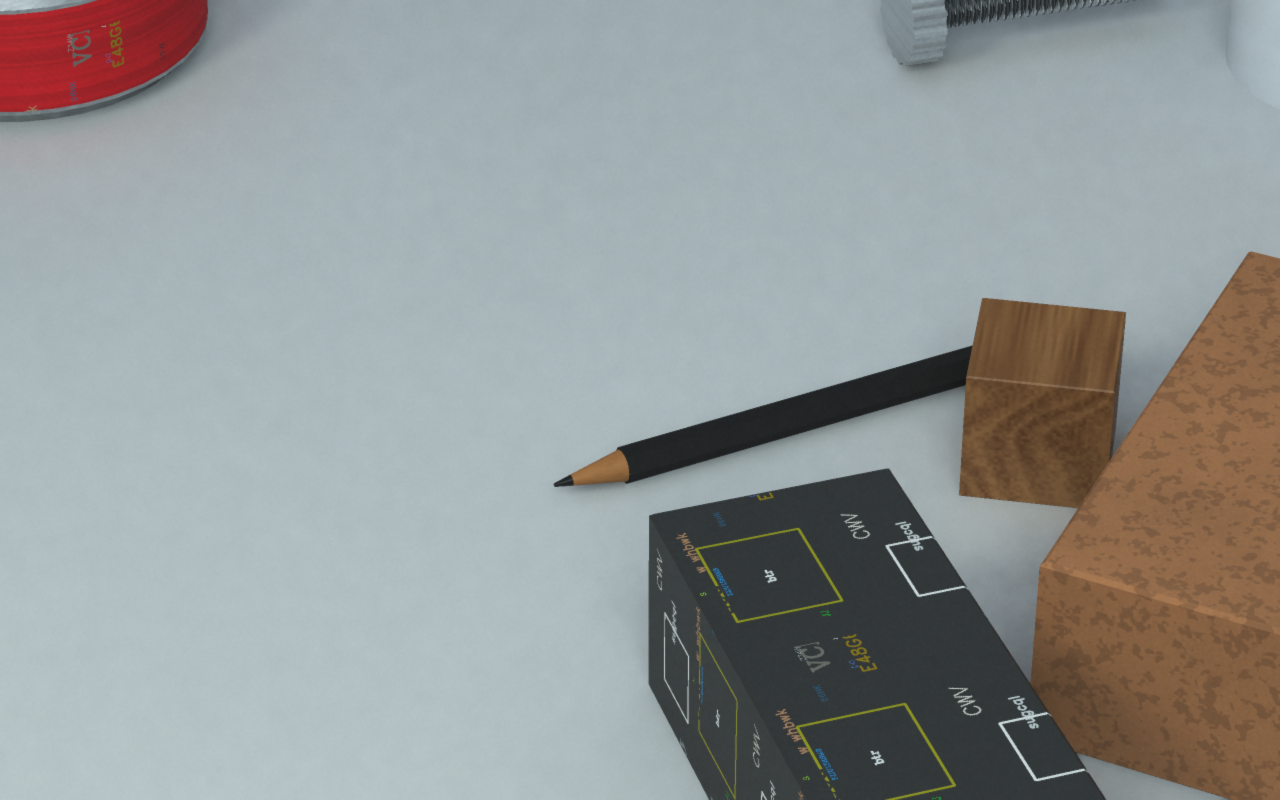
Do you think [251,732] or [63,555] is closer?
[251,732]

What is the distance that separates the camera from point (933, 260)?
0.802 meters

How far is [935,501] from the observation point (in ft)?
2.395

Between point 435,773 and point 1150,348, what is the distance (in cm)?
19.7

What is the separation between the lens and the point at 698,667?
646 mm

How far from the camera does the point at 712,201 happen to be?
822 millimetres

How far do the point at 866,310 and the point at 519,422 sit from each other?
8.3cm

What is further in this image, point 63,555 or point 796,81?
point 796,81

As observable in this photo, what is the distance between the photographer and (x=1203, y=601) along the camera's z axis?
63.8 centimetres

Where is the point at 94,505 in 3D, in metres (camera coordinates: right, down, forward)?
(-0.107, 0.021, 0.729)

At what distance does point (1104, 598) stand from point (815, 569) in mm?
50

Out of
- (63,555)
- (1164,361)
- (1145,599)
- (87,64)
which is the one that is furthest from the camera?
(87,64)

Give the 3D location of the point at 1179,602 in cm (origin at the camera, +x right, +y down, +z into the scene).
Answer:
(9.3, 3.5, 63.9)

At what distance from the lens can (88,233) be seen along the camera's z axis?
2.660ft

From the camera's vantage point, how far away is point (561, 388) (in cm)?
76.2

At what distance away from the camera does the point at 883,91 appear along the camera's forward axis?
33.93 inches

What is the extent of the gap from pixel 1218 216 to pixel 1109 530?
18.0 centimetres

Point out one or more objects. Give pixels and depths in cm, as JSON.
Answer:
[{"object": "pencil", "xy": [776, 420], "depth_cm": 74.2}]
